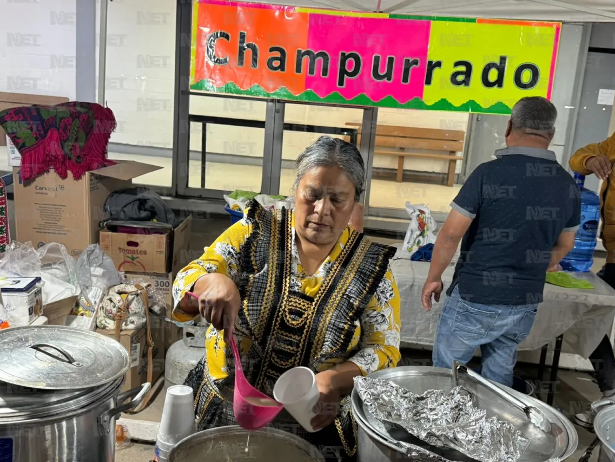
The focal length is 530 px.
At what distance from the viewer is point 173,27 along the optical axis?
4.96 m

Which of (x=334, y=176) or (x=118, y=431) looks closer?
(x=334, y=176)

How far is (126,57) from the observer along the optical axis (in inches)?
201

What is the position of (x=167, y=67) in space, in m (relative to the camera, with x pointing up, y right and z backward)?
(1.56, -1.34, -5.05)

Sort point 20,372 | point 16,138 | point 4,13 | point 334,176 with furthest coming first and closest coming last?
point 4,13 → point 16,138 → point 334,176 → point 20,372

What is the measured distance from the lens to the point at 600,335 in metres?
2.84

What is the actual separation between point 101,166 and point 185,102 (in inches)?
63.1

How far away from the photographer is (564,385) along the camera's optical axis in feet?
11.3

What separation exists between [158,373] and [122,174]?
1.21 metres

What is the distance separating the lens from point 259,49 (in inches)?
152

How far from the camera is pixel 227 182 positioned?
5119 mm

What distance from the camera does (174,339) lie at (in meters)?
3.35

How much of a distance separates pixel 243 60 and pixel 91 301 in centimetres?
213

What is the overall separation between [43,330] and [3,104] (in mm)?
4511

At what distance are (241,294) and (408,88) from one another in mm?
2893

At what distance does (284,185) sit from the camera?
485cm

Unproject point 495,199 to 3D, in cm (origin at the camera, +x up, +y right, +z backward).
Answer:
(13, 79, -221)

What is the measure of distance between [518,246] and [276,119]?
9.27 feet

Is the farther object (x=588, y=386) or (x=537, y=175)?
(x=588, y=386)

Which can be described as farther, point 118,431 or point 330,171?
point 118,431

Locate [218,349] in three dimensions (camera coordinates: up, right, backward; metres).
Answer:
(-0.32, -0.24, -1.44)

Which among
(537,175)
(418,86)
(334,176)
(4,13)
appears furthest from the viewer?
(4,13)

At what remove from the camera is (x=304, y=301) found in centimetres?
140
